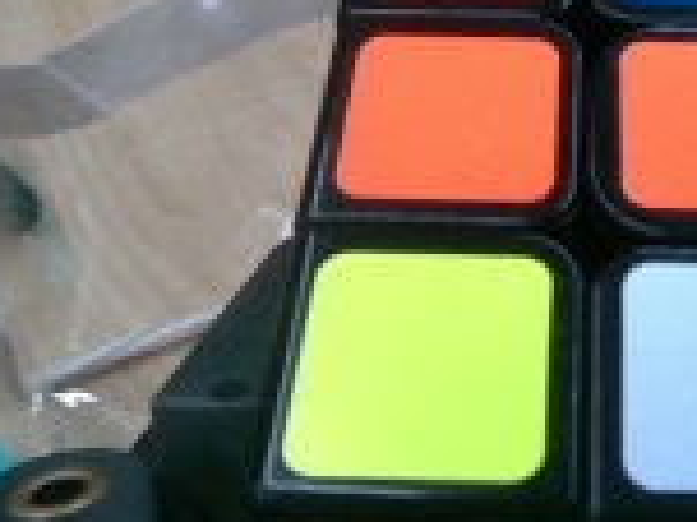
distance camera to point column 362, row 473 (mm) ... 65
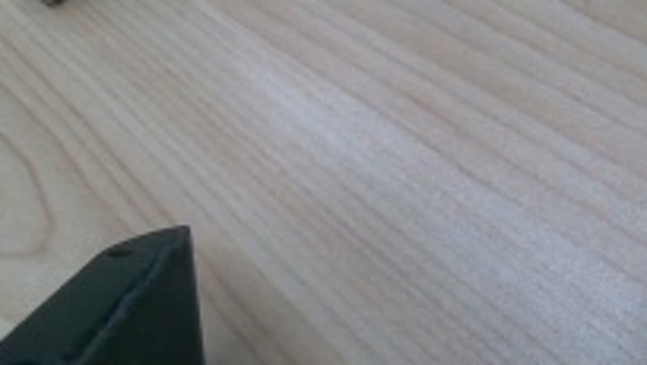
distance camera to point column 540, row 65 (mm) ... 127
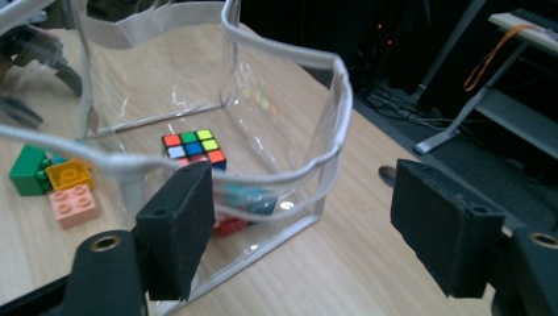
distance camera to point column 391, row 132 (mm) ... 1731
